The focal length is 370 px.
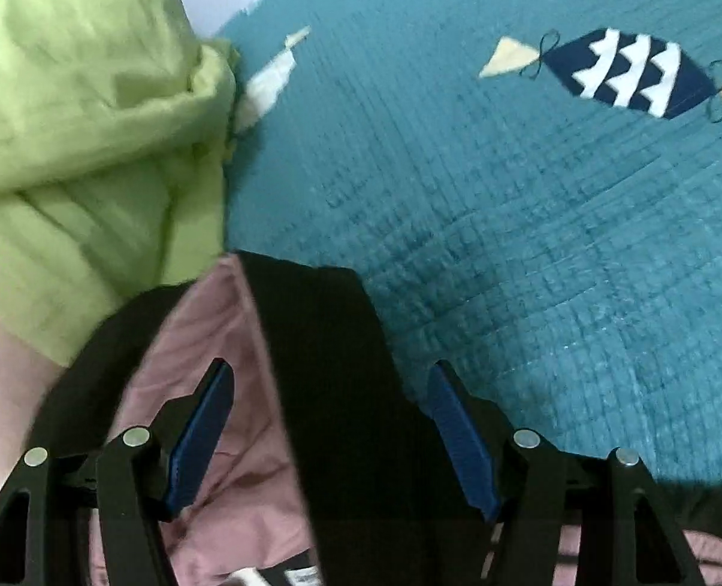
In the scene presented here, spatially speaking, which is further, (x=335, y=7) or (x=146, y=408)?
(x=335, y=7)

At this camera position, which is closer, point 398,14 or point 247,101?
point 398,14

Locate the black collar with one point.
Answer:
(328, 362)

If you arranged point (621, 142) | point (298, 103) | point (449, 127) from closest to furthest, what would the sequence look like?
point (621, 142) < point (449, 127) < point (298, 103)

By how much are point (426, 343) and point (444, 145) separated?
0.091 meters

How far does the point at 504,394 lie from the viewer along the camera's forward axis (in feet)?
0.409

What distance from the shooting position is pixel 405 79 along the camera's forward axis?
0.181 meters

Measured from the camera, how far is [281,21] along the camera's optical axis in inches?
11.12

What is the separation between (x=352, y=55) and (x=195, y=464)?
0.242 metres

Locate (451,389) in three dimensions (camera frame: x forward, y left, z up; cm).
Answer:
(9.6, -2.5, -2.6)

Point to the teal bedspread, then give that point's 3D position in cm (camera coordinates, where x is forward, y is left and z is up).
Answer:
[568, 242], at (12.2, -7.8, 1.8)

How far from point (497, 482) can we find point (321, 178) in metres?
0.175

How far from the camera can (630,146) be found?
0.366ft

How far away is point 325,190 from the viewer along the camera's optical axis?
19.5cm

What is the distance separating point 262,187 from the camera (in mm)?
226

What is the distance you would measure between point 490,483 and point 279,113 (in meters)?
0.253

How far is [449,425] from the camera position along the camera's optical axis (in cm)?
9.3

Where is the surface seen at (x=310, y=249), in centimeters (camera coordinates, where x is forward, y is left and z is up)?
(19.1, 2.6, 2.2)

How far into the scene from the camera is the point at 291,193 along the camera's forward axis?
0.209 m
